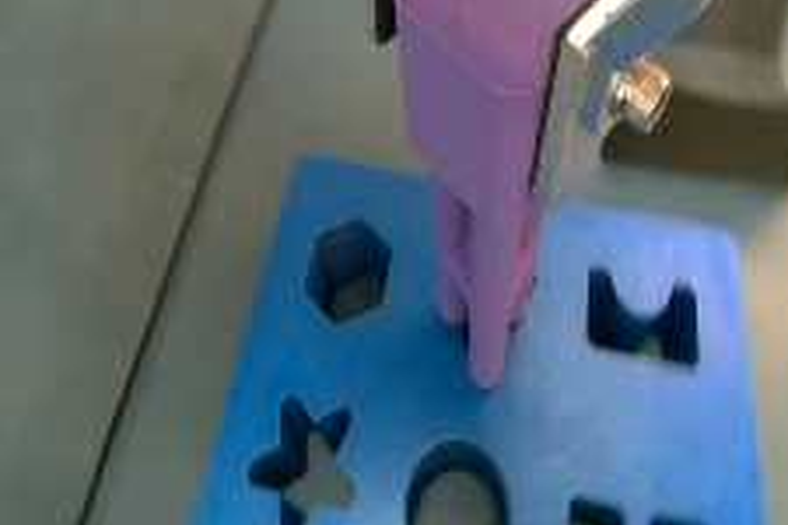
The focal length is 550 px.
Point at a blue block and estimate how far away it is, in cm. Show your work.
Position in the image: (653, 460)
Edge pixels: (232, 399), (751, 399)
Span in the image = 751 - 232 = 519 px
Actual span ~ 22.8 cm
Distance = focal length * actual span / span in the image = 550 * 22.8 / 519 = 24.2 cm
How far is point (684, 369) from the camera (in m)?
0.245
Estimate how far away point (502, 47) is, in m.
0.139
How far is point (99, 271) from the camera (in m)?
0.288
